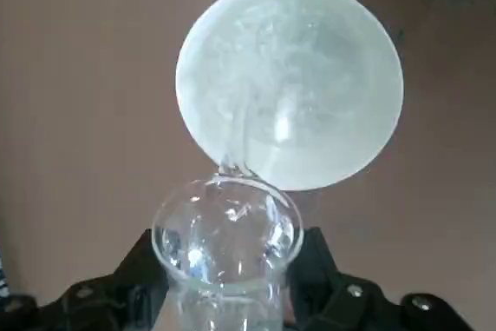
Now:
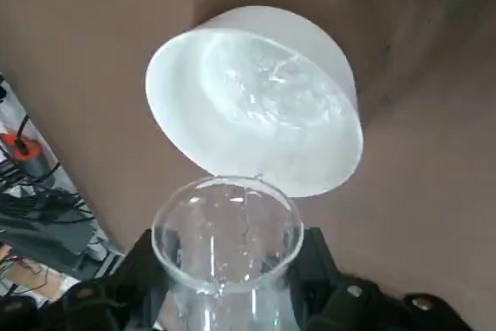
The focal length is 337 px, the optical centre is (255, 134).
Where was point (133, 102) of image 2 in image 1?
[126, 115]
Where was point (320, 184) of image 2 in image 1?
[351, 162]
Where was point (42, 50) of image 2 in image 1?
[27, 58]
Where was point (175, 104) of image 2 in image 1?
[198, 89]
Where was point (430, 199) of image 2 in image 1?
[434, 197]
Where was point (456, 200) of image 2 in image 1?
[458, 194]
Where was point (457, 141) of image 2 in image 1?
[459, 124]
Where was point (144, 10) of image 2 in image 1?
[168, 4]
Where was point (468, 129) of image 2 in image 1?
[468, 109]
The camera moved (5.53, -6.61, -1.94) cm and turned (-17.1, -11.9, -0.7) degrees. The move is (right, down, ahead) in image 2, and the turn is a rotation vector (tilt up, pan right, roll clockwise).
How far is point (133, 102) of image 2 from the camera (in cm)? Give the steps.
In image 1: (126, 115)
Lens distortion: small
Without the rotation = (126, 115) rotated by (17.1, 11.9, 0.7) degrees = (197, 12)
Shift in y = 12 − 102 = -90 px
Pixels from centre = 12 − 134 = -122 px
Depth = (focal length × move down − pixels from centre × move ahead) ÷ shift = (337 × (-6.61) − (-122) × (-1.94)) ÷ (-90) = (-2227.57 − 236.68) ÷ (-90) = -2464.25 ÷ (-90) = 27.4 cm
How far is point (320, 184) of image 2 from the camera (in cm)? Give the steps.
In image 1: (351, 162)
Lens distortion: small
Without the rotation = (351, 162) rotated by (17.1, 11.9, 0.7) degrees = (436, 60)
Shift in y = 60 − 184 = -124 px
Pixels from centre = 60 − 134 = -74 px
Depth = (focal length × move down − pixels from centre × move ahead) ÷ shift = (337 × (-6.61) − (-74) × (-1.94)) ÷ (-124) = (-2227.57 − 143.56) ÷ (-124) = -2371.13 ÷ (-124) = 19.1 cm
